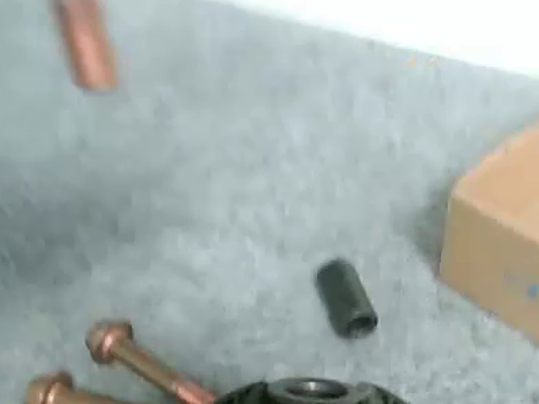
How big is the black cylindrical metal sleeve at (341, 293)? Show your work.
Physical size ≈ 3.6 cm
Edge pixels: (327, 262), (361, 335)
Size in the image = sqrt((361 - 327)^2 + (335 - 262)^2) = 81 px
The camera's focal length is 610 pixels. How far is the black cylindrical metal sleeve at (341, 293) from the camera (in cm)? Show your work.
Distance = focal length * physical size / size in the image = 610 * 3.6 / 81 = 27.1 cm
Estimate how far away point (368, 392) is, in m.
0.119
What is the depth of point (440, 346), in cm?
25.7
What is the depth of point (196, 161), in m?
0.347
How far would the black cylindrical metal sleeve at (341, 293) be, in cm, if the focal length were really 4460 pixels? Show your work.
Distance = focal length * physical size / size in the image = 4460 * 3.6 / 81 = 198.2 cm
